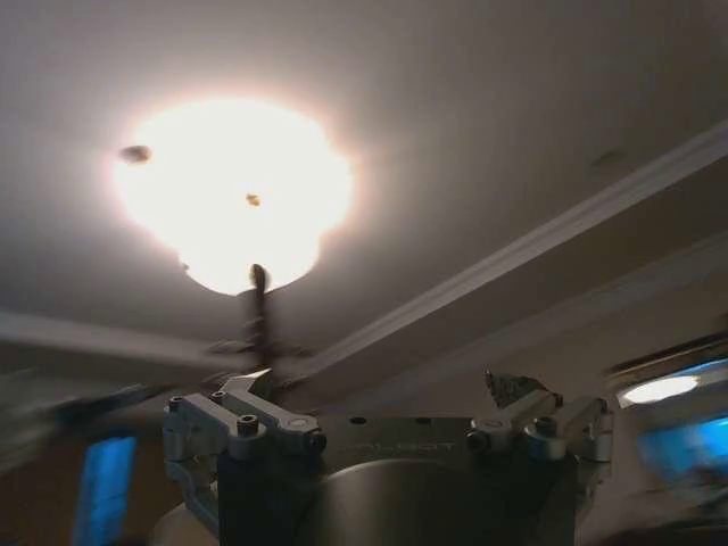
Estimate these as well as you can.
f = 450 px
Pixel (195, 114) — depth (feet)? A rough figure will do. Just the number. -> 5
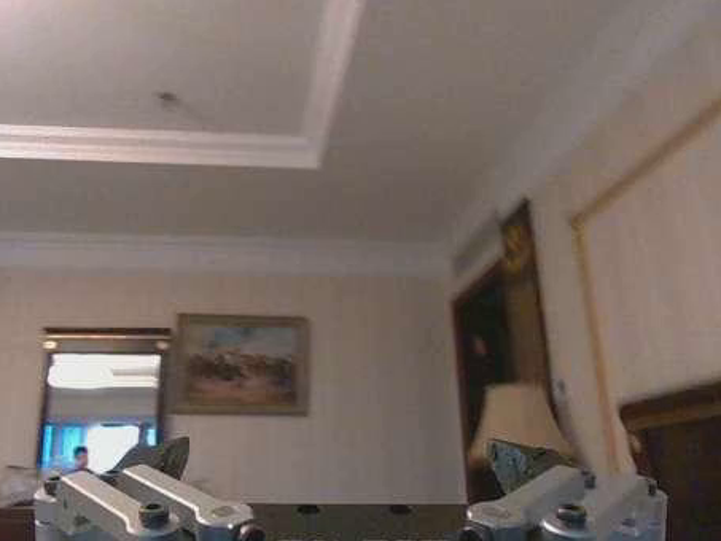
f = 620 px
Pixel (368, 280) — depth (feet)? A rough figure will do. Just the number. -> 14
